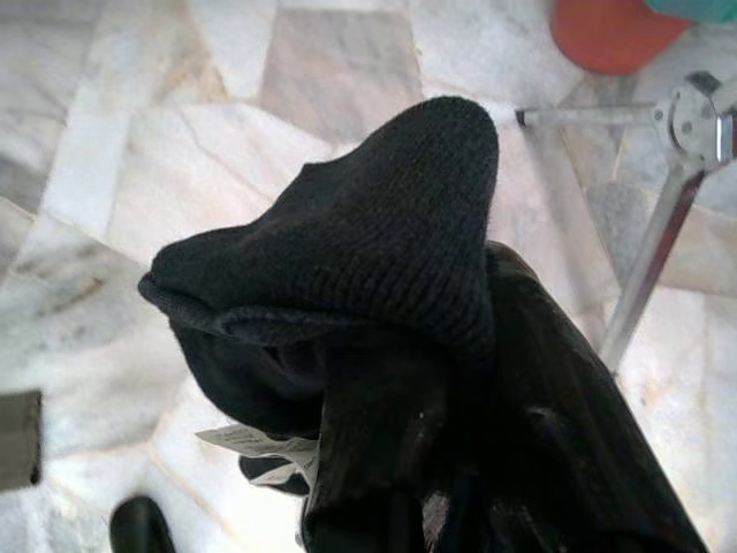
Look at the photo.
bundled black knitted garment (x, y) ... x=380, y=289
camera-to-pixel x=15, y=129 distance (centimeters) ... 78.6
